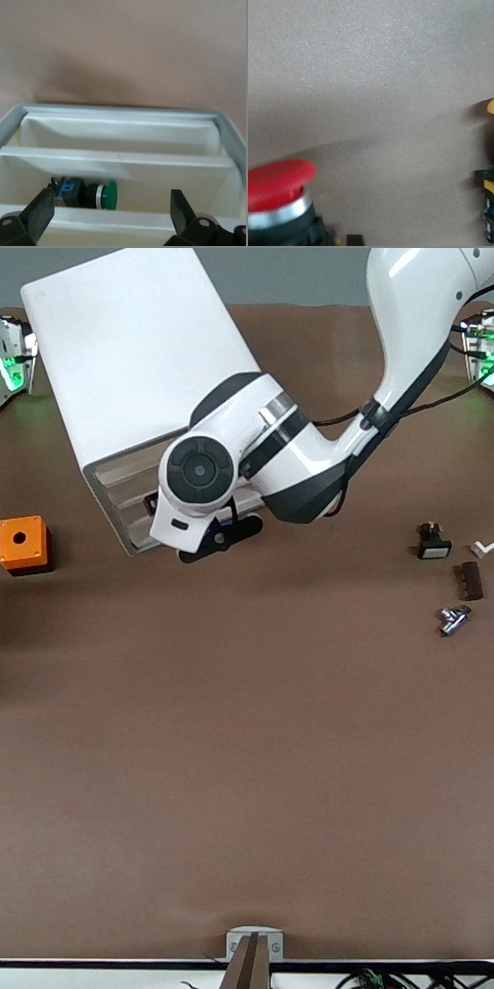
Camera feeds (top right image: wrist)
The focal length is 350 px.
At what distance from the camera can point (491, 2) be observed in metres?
0.18

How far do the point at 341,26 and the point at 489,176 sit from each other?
0.10m

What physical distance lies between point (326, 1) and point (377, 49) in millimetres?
33

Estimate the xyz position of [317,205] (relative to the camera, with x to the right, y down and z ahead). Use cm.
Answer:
(-2.7, 4.1, 17.1)

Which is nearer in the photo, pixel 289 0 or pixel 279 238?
pixel 279 238

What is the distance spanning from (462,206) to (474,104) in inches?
2.05

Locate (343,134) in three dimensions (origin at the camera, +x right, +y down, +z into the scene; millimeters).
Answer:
(-14, 6, 169)

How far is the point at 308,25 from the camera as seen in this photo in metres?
0.16

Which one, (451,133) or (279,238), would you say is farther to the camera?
(451,133)

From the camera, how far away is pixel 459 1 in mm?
173

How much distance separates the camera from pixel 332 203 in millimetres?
172

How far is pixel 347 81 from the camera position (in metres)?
0.17

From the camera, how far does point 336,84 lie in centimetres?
16.6

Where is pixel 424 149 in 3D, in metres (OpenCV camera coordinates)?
(0.026, 0.013, 0.178)

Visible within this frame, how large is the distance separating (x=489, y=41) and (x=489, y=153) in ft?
0.18

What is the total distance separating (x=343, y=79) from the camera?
6.54 inches

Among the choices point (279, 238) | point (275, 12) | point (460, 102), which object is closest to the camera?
point (279, 238)

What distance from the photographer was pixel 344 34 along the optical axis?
16.4 centimetres

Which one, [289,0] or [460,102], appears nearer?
[289,0]

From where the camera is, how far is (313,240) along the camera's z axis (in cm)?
14.3

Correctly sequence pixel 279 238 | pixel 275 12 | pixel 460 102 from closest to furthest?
pixel 279 238 → pixel 275 12 → pixel 460 102

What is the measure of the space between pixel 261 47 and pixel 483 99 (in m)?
0.11

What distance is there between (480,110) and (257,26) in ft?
0.38
